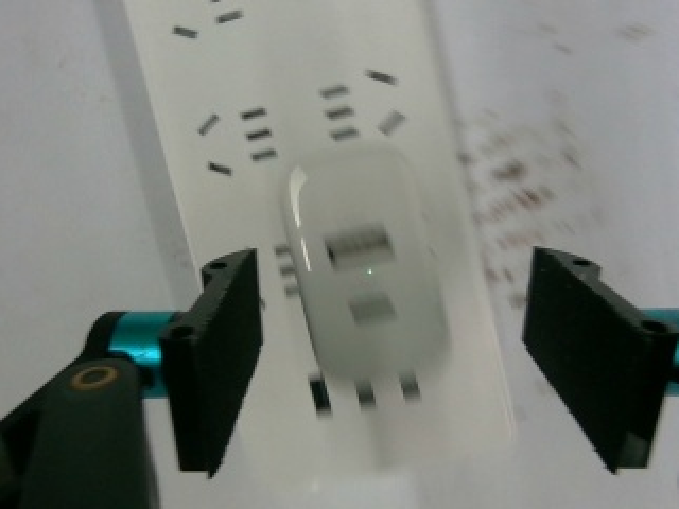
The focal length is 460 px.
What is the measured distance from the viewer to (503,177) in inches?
6.28

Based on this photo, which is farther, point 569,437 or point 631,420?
point 569,437

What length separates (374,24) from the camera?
0.433ft

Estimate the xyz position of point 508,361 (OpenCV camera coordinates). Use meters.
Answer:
(0.061, 0.039, 0.165)

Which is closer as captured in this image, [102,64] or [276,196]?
[276,196]

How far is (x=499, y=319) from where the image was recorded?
0.538 ft

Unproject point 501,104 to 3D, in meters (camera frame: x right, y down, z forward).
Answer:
(0.056, -0.051, 0.157)

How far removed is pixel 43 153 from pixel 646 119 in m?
0.216

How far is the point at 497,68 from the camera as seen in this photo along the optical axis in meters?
0.156

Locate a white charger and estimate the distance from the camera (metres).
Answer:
[368,261], 0.138 metres

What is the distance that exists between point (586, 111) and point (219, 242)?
0.130 metres

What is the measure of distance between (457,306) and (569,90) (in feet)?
0.280

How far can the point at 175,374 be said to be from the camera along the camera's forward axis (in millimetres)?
69

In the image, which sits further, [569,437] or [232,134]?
[569,437]

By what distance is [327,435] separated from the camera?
0.143 m

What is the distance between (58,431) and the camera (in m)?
0.056

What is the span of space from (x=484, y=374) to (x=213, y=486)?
117 millimetres

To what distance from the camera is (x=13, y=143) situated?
174 millimetres
